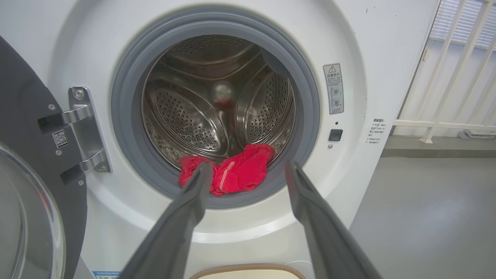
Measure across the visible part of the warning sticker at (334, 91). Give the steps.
True size ≈ 8.0 cm
Endpoints: (331, 64), (338, 113)
Size in pixels = √((338 - 331)² + (113 - 64)²) = 49 px
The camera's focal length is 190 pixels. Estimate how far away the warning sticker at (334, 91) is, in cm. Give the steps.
Distance from the camera = focal length × true size / size in pixels = 190 × 8.0 / 49 = 31.0 cm
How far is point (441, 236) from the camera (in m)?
0.718
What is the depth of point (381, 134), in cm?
32.5
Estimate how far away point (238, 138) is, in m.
0.699
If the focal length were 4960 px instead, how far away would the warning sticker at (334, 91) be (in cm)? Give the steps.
Distance from the camera = focal length × true size / size in pixels = 4960 × 8.0 / 49 = 809.8 cm
